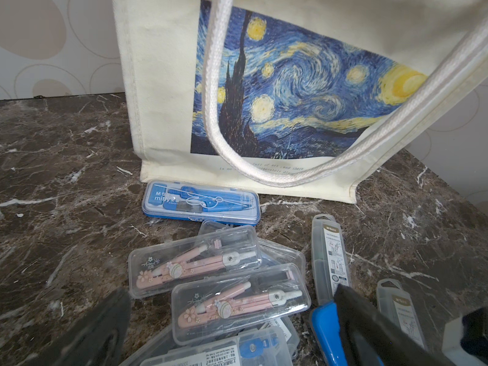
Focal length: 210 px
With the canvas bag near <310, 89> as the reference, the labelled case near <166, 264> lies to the left in the picture.
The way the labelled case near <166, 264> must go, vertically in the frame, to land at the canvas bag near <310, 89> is up.
